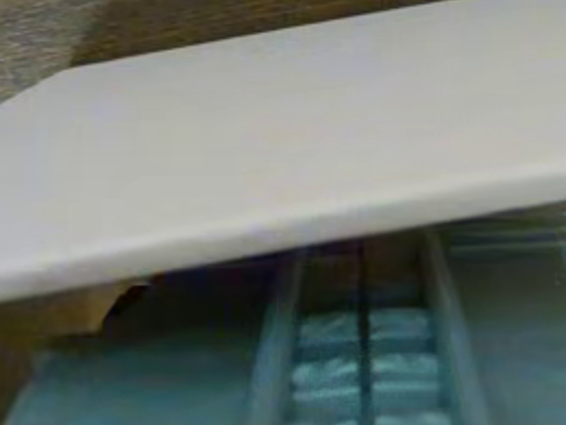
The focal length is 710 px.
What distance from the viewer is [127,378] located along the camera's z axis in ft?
0.25

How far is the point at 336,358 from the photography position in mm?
75

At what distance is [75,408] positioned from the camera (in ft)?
0.24

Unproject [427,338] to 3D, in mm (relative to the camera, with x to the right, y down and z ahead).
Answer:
(16, 14, 76)

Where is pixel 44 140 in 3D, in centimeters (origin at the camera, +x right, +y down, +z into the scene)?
(-3.0, -0.9, 9.5)

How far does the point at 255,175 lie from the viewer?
0.207 ft

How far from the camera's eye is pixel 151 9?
145mm

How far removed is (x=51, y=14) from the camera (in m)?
0.15

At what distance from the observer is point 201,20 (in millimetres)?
145

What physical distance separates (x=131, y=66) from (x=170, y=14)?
15mm

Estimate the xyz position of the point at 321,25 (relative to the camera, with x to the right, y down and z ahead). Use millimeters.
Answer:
(8, -37, 140)

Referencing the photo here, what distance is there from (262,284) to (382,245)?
0.02 metres

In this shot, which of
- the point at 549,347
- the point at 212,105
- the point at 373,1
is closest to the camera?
the point at 549,347

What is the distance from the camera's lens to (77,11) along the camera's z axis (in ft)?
0.48

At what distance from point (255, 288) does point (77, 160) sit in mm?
25

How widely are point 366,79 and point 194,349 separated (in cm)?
3.8

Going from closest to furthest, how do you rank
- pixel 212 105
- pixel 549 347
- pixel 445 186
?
pixel 445 186 < pixel 549 347 < pixel 212 105

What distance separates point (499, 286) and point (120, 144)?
48 mm

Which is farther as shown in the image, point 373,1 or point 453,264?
point 373,1

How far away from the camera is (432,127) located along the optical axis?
0.06m

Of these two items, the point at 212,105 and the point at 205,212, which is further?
the point at 212,105

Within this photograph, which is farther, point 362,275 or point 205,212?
point 362,275
